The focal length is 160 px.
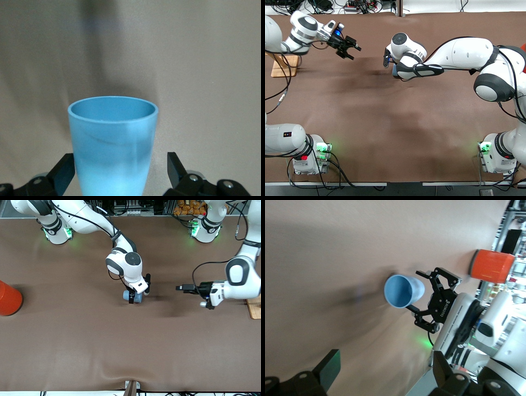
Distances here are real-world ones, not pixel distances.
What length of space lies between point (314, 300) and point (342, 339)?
0.375 feet

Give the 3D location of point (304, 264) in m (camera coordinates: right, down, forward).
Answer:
(-0.134, -0.051, 0.228)

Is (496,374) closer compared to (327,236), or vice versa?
(327,236)

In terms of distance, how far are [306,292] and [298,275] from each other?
0.097ft

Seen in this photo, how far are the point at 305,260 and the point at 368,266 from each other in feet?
0.403

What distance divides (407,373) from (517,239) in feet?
5.809

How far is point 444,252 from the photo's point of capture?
0.608 metres

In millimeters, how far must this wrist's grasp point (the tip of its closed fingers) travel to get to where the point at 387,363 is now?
392

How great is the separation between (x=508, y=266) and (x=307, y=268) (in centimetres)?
97.3

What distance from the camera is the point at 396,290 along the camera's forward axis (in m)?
0.411

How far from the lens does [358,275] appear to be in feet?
1.021

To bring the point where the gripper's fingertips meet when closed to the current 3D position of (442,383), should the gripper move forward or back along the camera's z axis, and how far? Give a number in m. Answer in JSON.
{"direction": "back", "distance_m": 0.048}

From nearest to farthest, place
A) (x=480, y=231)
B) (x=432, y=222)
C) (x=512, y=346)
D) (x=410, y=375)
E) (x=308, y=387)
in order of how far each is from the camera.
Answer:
(x=308, y=387) < (x=512, y=346) < (x=432, y=222) < (x=410, y=375) < (x=480, y=231)

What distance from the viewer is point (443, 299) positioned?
1.129 feet

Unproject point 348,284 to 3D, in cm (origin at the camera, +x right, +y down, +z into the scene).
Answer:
(-9.2, -2.9, 30.0)

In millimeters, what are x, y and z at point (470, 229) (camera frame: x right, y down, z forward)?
(350, -333, 745)

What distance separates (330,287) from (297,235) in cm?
9.2

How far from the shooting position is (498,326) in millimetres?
282

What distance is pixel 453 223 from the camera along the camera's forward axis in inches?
22.61

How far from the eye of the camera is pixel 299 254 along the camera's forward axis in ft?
0.715

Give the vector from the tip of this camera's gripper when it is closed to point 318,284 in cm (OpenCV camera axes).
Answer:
(-11.6, -8.7, 9.1)

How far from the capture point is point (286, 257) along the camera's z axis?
208 millimetres

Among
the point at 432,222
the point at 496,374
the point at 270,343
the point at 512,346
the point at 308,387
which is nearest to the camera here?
the point at 308,387

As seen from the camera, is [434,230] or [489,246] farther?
[489,246]

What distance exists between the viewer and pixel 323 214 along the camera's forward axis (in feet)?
0.739

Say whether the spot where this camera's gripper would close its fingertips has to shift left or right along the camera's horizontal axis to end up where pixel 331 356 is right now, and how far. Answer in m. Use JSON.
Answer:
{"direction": "left", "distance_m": 0.045}

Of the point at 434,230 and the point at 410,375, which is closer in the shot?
the point at 434,230
